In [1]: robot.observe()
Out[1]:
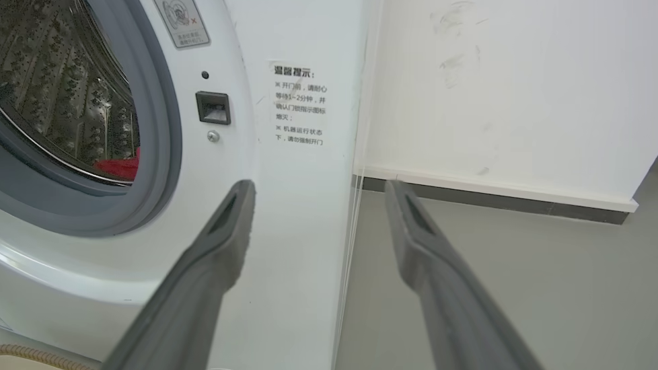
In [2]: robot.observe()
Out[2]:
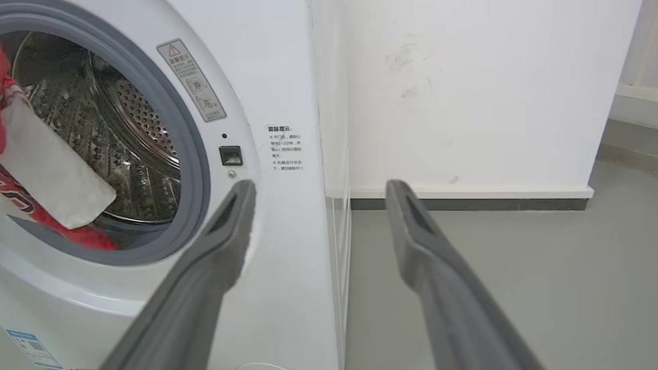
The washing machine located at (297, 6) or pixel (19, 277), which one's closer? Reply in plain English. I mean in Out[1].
From the camera's viewpoint, the closer of pixel (19, 277) and the washing machine located at (297, 6) is the washing machine located at (297, 6).
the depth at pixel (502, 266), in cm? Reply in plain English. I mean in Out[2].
Along the camera's viewing axis, pixel (502, 266) is 83.8 centimetres out.
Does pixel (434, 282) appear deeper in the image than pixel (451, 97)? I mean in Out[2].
No.
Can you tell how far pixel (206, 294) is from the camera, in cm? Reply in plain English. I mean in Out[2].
The depth of pixel (206, 294) is 7.4 centimetres.
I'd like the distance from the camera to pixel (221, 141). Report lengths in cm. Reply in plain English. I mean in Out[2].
From the lens, pixel (221, 141) is about 33.9 centimetres away.
